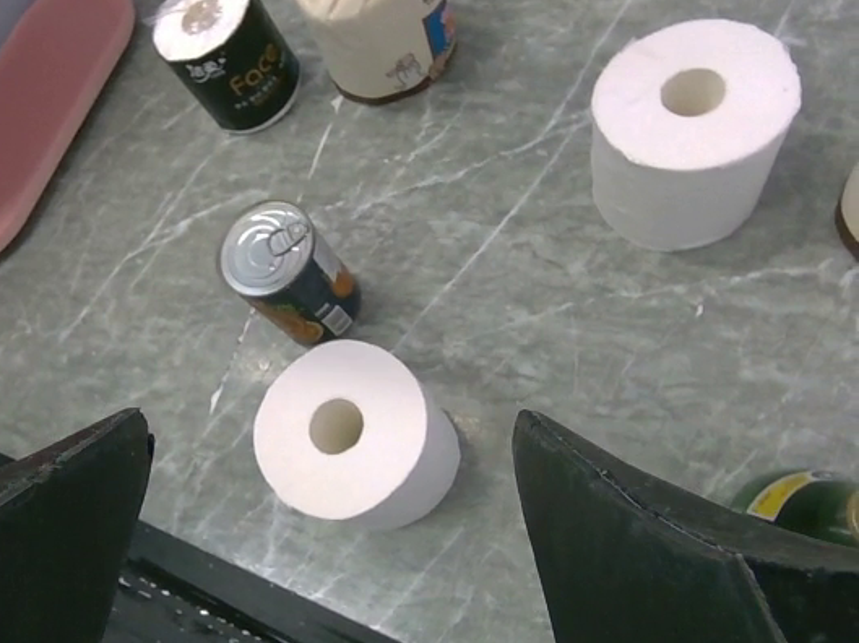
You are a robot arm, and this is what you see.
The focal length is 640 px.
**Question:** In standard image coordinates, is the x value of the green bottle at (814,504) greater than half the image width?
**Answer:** yes

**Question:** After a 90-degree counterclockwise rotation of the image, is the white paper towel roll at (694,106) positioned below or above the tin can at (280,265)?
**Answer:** above

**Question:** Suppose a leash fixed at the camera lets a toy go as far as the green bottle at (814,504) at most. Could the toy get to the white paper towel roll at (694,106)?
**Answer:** no

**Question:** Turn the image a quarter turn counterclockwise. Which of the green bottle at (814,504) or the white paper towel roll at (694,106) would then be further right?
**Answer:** the green bottle

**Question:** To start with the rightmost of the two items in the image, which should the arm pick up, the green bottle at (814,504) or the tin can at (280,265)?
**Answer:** the green bottle

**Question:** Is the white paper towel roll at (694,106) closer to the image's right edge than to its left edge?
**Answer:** yes

